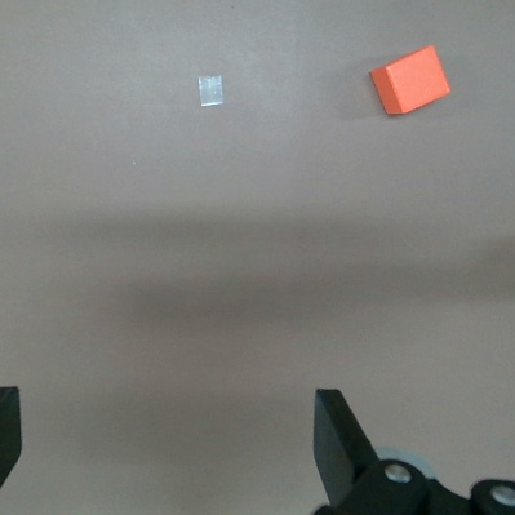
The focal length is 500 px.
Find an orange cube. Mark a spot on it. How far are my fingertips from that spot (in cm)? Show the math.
Where the fingertips would meet: at (168, 399), depth ≈ 16.4 cm
Orange cube: at (412, 81), depth ≈ 47.5 cm
Ahead = object depth − fingertip depth = 47.5 − 16.4 = 31.1 cm
Right of the fingertips ≈ 21.3 cm
Down from the fingertips ≈ -18.5 cm
Distance = √(ahead² + right² + down²) = √(31.1² + 21.3² + (-18.5)²) = 42.0 cm
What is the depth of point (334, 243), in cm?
55.2
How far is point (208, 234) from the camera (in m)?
0.55
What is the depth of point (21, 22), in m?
0.52
